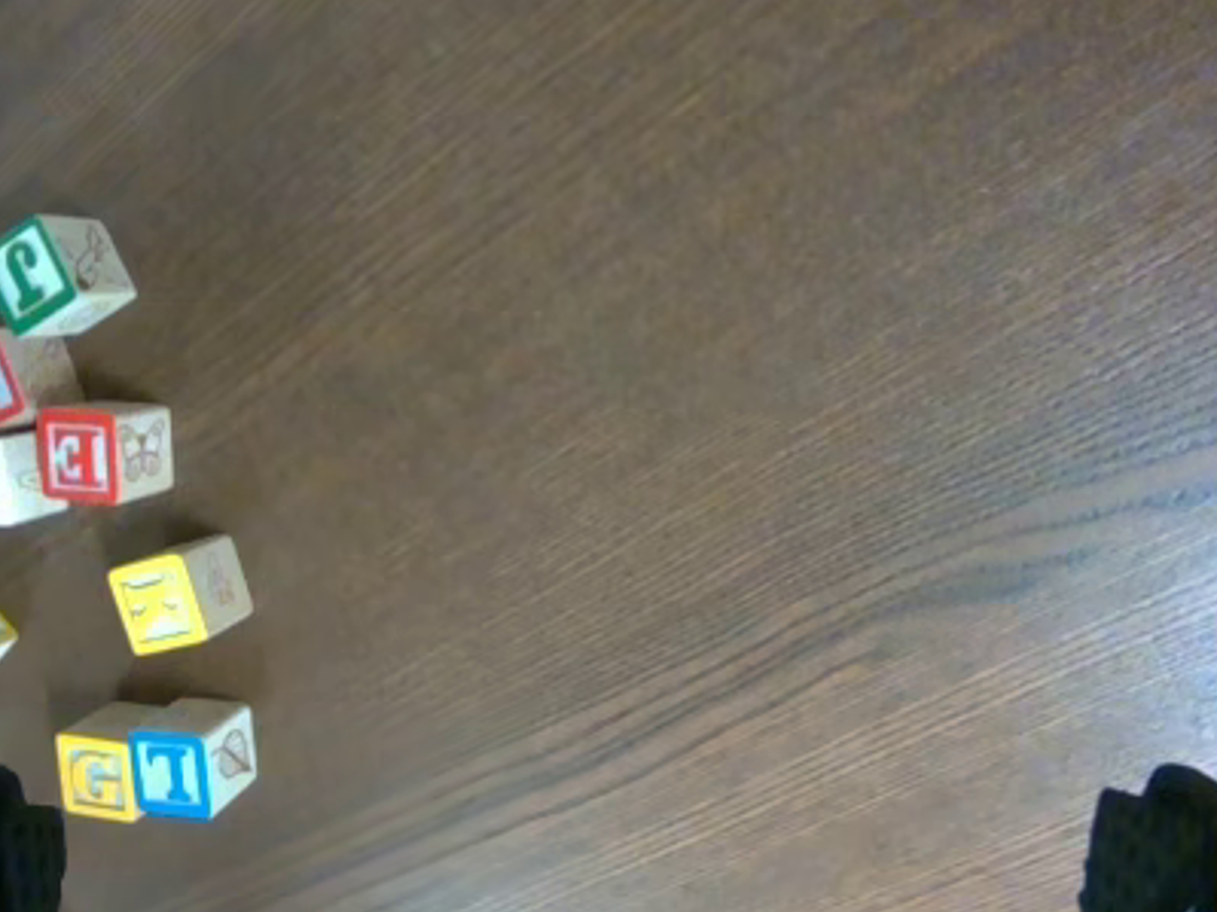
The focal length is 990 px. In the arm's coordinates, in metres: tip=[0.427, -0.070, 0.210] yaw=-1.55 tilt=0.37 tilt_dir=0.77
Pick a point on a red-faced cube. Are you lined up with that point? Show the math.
Red-faced cube: pixel (108, 437)
Where the gripper would land: (711, 474)
Error right in the image: about -0.190 m
Error up in the image: about 0.008 m
Image right, in the arm's axes = (cos(yaw), sin(yaw)) = (cos(-1.55), sin(-1.55)) = (0.021, -1.000)
Image up, in the arm's axes = (-sin(yaw), cos(yaw)) = (1.000, 0.021)
Move = error right * image right + error up * image up = -0.190 * (0.021, -1.000) + 0.008 * (1.000, 0.021) = (0.004, 0.190) m
New position = tip + move = (0.427, -0.070) + (0.004, 0.190) = (0.431, 0.120) m
Distance to move = sqrt(0.004^2 + 0.190^2) = 0.190 m
Lined up (within 0.02 m)? 0.190 >= 0.02, so no
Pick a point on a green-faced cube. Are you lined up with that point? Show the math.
Green-faced cube: pixel (53, 269)
Where the gripper would land: (711, 474)
Error right in the image: about -0.206 m
Error up in the image: about 0.062 m
Image right, in the arm's axes = (cos(yaw), sin(yaw)) = (cos(-1.55), sin(-1.55)) = (0.021, -1.000)
Image up, in the arm's axes = (-sin(yaw), cos(yaw)) = (1.000, 0.021)
Move = error right * image right + error up * image up = -0.206 * (0.021, -1.000) + 0.062 * (1.000, 0.021) = (0.058, 0.207) m
New position = tip + move = (0.427, -0.070) + (0.058, 0.207) = (0.485, 0.137) m
Distance to move = sqrt(0.058^2 + 0.207^2) = 0.215 m
Lined up (within 0.02 m)? 0.215 >= 0.02, so no
